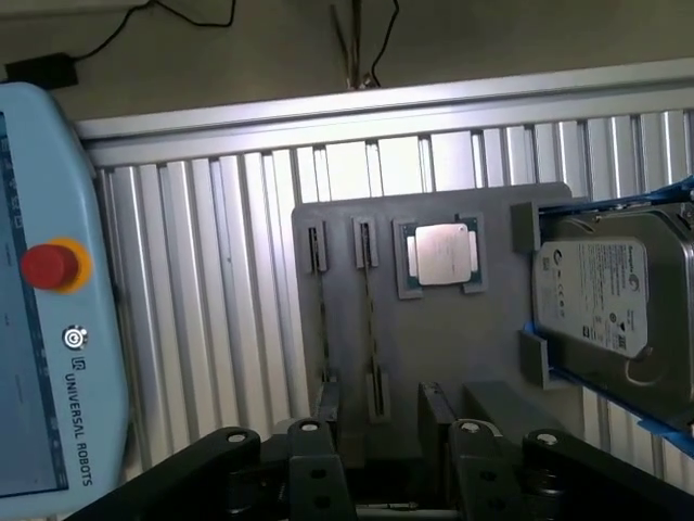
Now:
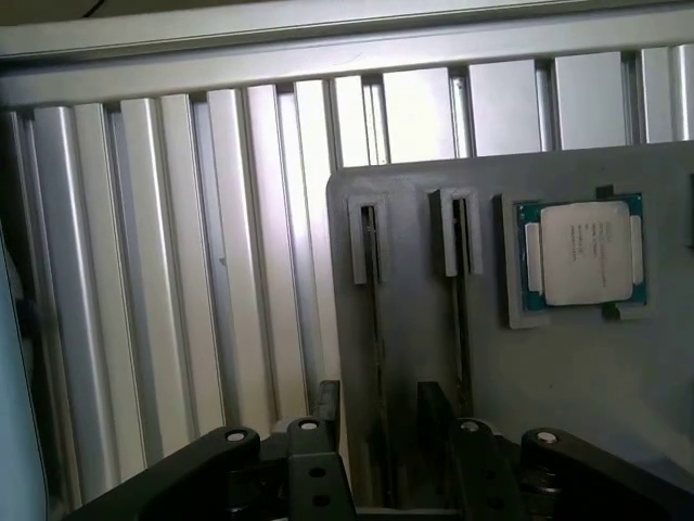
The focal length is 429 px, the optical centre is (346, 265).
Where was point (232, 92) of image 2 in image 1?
[234, 157]
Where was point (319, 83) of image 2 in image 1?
[288, 151]
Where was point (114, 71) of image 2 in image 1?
[162, 145]
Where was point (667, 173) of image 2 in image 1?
[497, 204]
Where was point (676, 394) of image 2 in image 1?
[506, 339]
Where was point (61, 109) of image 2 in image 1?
[131, 168]
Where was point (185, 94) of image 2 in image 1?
[206, 159]
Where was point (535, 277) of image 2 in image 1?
[413, 268]
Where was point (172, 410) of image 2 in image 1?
[199, 352]
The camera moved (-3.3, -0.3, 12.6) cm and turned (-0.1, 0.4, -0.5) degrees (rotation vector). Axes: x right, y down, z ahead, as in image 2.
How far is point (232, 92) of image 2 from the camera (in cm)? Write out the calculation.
Same point in image 1: (234, 157)
Lens distortion: small
Without the rotation = (234, 157) rotated by (0.1, -0.4, 0.5) degrees = (232, 155)
Disparity in y = 155 − 92 = 63 px
Pixels from centre = 155 − 265 = -110 px
Depth = (focal length × move down − pixels from centre × move ahead) / disparity = (429 × (-0.3) − (-110) × 12.6) / 63 = (-128.7 − (-1386)) / 63 = 1257.3 / 63 = 20.0 cm
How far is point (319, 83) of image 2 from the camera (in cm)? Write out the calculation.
Same point in image 1: (288, 151)
Lens distortion: small
Without the rotation = (288, 151) rotated by (0.1, -0.4, 0.5) degrees = (286, 150)
Disparity in y = 150 − 83 = 67 px
Pixels from centre = 150 − 265 = -115 px
Depth = (focal length × move down − pixels from centre × move ahead) / disparity = (429 × (-0.3) − (-115) × 12.6) / 67 = (-128.7 − (-1449)) / 67 = 1320.3 / 67 = 19.7 cm
